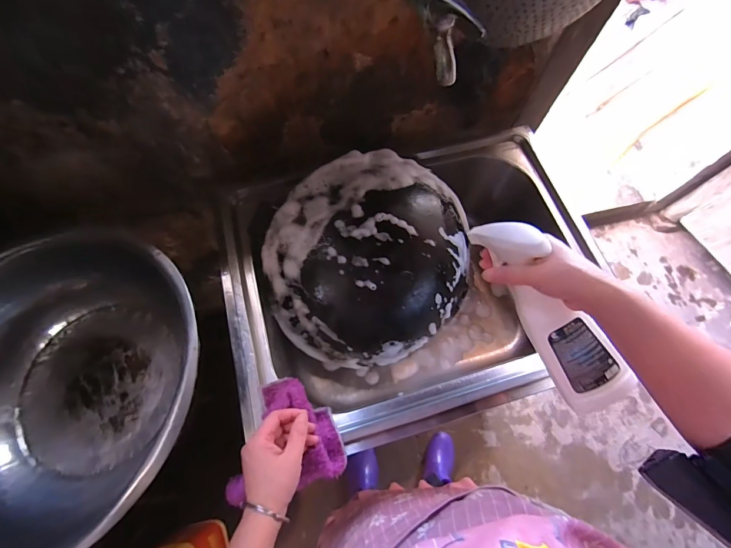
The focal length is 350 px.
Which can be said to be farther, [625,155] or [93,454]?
[625,155]

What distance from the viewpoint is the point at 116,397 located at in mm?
528

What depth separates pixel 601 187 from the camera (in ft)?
5.066

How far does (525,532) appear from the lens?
0.835ft

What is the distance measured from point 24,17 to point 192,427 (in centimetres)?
155.0

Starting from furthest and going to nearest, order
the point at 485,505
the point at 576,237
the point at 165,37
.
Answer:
the point at 576,237 > the point at 165,37 > the point at 485,505

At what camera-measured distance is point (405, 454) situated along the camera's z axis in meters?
1.170

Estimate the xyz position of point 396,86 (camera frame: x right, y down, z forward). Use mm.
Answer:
(48, -293, 550)

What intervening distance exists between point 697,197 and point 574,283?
1497 mm

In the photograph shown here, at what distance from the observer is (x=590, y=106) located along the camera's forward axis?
1.949 metres

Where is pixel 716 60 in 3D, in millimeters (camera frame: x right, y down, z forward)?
(1317, -801, 1319)

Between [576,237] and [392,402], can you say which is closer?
[392,402]

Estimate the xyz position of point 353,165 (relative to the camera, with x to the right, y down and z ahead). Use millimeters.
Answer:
(-20, -176, 570)

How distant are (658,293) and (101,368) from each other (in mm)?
1824

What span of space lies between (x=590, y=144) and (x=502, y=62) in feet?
5.619

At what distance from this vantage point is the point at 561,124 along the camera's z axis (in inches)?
83.17

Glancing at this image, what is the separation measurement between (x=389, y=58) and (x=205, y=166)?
1.167 feet

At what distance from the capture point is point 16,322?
0.533m

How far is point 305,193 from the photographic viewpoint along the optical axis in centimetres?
55.2

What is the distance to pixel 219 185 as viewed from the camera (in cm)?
65.2

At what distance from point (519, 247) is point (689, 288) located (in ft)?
5.068

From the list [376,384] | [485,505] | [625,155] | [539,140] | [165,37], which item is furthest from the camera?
[539,140]

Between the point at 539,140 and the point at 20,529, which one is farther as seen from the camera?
the point at 539,140
